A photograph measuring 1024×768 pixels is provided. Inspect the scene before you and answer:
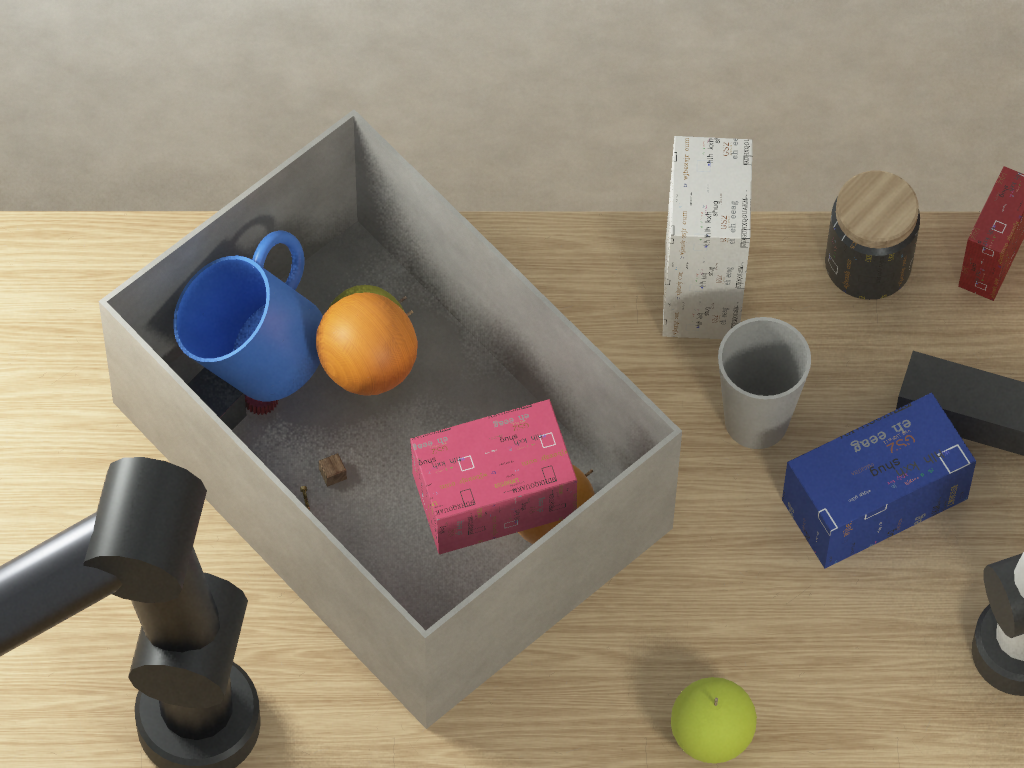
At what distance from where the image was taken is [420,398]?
3689 millimetres

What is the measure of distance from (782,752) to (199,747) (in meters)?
0.450

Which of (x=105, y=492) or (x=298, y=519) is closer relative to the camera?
(x=105, y=492)

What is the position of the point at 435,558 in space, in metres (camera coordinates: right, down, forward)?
(-0.060, 0.138, 3.623)

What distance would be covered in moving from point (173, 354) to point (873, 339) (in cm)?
56.5

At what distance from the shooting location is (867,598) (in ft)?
11.860

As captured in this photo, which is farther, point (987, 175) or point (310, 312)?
point (987, 175)

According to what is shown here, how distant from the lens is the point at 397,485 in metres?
3.653

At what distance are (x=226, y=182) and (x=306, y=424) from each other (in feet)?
2.536

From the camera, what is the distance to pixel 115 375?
3631mm

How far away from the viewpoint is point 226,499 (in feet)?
11.813

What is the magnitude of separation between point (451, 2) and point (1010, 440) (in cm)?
75.5

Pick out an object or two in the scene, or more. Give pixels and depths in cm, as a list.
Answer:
- cup [761, 379]: 367.6 cm

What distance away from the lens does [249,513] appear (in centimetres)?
357.4

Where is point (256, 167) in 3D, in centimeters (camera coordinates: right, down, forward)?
(-24.4, -20.6, 438.3)

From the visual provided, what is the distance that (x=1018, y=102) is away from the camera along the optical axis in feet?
14.058

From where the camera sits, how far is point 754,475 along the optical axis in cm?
366.4

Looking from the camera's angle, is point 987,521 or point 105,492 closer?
point 105,492
